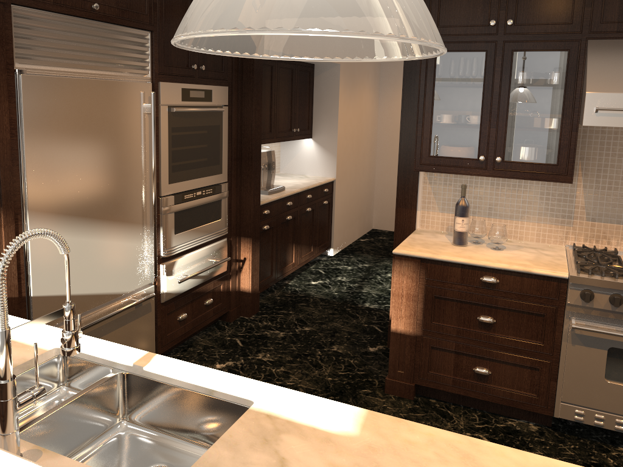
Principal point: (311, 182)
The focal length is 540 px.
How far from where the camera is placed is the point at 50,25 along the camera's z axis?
8.33ft

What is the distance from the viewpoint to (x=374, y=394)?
326 centimetres

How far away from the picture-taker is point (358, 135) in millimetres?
6656

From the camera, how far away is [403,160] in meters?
3.69

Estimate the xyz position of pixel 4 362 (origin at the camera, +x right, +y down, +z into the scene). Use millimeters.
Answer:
(-679, 397, 1188)

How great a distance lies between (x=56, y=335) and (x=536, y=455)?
1562 mm

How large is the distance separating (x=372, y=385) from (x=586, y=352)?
126cm

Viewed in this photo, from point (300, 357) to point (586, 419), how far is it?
176 centimetres

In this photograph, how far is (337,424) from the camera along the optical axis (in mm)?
1417

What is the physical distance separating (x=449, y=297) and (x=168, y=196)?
5.95ft

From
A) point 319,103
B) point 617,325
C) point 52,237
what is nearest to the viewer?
point 52,237

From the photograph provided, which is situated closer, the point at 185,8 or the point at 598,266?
the point at 598,266

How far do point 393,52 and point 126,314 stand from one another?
2.87 metres

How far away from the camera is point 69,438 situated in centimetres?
155

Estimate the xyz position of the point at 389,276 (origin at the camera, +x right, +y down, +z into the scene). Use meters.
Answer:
(0.80, 0.96, 5.50)

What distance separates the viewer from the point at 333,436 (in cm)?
136

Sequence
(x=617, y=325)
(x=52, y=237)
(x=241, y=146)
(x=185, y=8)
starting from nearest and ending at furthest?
(x=52, y=237), (x=617, y=325), (x=185, y=8), (x=241, y=146)

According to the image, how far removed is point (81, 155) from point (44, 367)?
1.27m

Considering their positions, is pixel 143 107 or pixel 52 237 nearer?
pixel 52 237

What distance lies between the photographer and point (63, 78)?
8.54 ft

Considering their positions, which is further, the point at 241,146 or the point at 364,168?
the point at 364,168

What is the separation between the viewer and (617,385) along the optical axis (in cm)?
276

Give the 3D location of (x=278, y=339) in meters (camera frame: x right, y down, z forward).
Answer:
(-0.24, 1.16, 3.97)
